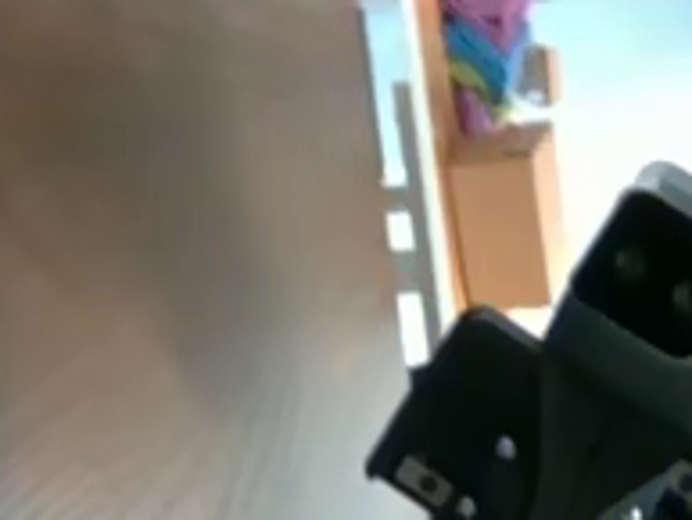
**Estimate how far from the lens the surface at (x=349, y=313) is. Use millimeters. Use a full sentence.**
The camera depth at the surface at (x=349, y=313) is 842 millimetres.

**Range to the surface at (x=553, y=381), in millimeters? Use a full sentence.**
The camera is separated from the surface at (x=553, y=381) by 323 millimetres.

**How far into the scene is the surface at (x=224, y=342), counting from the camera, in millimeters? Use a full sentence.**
By my estimate, the surface at (x=224, y=342) is 567 millimetres from the camera.

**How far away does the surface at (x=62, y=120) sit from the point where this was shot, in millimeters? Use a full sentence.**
The picture puts the surface at (x=62, y=120) at a depth of 419 millimetres.

